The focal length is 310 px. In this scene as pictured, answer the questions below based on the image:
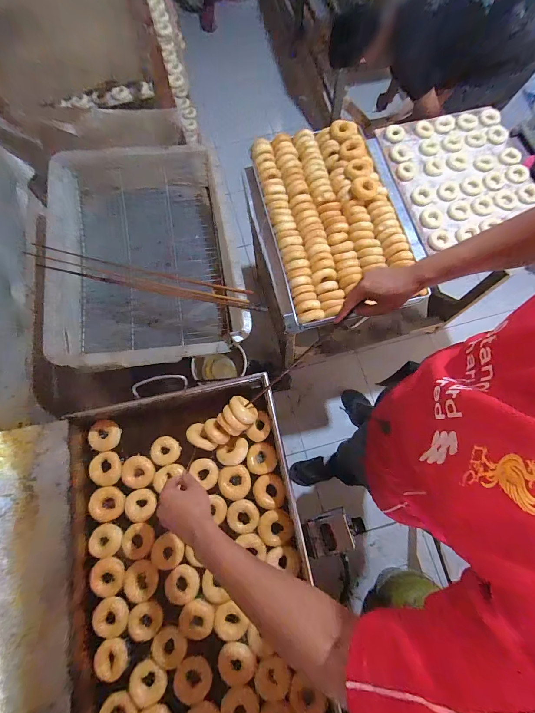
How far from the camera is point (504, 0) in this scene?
3.382 ft

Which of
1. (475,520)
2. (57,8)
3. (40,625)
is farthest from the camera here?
(57,8)

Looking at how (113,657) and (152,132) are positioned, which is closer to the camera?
(113,657)

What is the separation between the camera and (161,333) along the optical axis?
2.831 ft

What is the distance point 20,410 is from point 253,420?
1.821 ft

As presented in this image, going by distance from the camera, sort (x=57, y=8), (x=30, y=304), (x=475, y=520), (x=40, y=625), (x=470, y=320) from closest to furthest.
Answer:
(x=475, y=520), (x=40, y=625), (x=30, y=304), (x=57, y=8), (x=470, y=320)

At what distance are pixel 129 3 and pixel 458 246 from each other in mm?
932

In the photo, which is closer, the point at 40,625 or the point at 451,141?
the point at 40,625

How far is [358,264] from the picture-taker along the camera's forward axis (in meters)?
0.857

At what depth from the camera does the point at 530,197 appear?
95.2cm

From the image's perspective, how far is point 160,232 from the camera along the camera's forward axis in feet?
3.073

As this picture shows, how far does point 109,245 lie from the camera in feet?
3.042

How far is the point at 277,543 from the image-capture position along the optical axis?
670 mm

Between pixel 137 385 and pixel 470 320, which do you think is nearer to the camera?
pixel 137 385

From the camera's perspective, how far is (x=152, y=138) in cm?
100.5

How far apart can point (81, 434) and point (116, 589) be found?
33.9 cm

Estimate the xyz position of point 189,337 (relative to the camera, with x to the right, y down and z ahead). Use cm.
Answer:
(-21.6, -5.2, 85.2)

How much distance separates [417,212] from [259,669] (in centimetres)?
121.8

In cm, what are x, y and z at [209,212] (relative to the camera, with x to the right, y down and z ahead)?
(-18.0, -44.5, 95.3)

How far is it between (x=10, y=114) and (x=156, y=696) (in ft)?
4.736

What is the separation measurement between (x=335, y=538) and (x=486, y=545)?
69.1 cm

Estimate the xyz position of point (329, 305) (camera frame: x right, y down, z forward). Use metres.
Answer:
(0.167, -0.135, 0.827)

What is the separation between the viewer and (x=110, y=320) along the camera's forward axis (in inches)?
33.60
